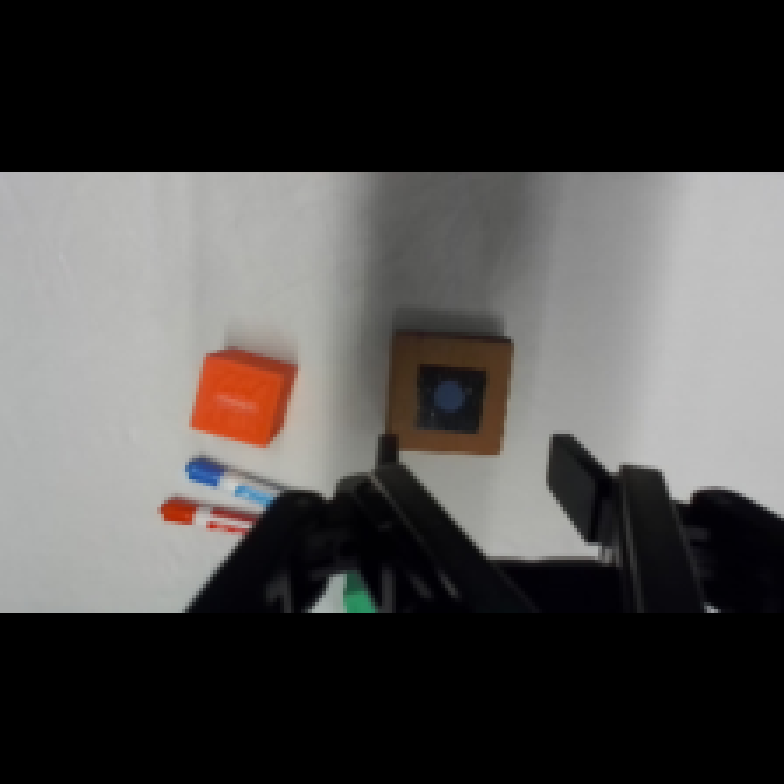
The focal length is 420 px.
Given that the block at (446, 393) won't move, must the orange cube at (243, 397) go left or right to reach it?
Right.
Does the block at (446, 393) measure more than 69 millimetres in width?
Yes.
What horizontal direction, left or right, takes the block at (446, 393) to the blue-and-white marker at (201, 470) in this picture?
Left.
